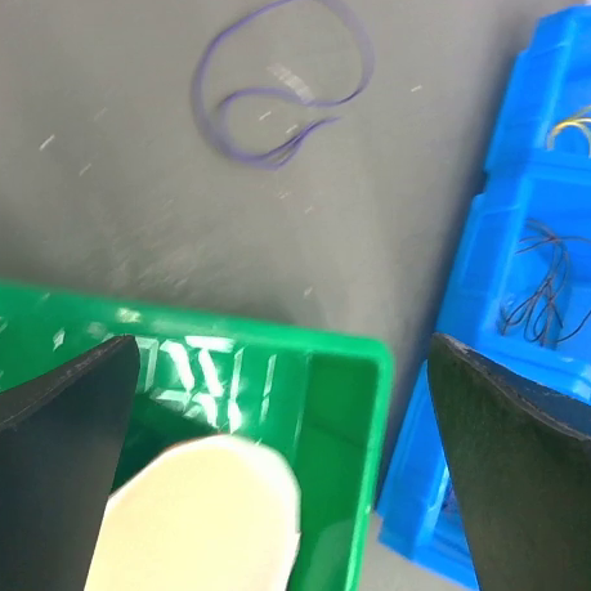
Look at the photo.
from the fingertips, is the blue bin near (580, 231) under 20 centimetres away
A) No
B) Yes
A)

